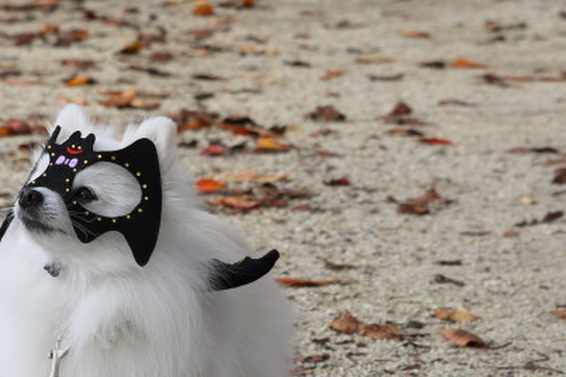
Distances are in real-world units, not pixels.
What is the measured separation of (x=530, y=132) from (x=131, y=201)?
4.49 metres

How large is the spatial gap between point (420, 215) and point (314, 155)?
0.89m

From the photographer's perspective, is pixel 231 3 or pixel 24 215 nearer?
pixel 24 215

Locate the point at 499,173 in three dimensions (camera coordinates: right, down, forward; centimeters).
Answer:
(92, -7, 635)

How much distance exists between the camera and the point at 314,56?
846cm

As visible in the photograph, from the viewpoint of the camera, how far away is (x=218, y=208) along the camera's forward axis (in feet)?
19.0

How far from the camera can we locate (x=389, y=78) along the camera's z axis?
7978mm

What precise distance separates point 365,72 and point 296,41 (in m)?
0.85

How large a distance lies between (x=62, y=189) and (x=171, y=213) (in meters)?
0.24

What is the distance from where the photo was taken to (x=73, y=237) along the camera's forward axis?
2.71 m

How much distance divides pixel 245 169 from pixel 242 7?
3612mm

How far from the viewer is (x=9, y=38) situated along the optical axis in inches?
341

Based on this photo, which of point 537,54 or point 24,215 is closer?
point 24,215

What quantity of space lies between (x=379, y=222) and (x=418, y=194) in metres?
0.40

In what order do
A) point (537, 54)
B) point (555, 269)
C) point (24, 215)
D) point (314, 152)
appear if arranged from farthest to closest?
1. point (537, 54)
2. point (314, 152)
3. point (555, 269)
4. point (24, 215)

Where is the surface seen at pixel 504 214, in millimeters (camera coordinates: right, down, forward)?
(870, 101, 5856)

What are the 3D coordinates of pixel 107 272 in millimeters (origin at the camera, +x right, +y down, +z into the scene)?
(-335, 161, 2760)

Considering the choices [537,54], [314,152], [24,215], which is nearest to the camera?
[24,215]

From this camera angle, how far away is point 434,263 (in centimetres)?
531

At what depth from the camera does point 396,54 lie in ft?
28.0

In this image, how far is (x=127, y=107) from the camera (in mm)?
7148

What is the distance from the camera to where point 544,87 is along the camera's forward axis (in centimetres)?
780
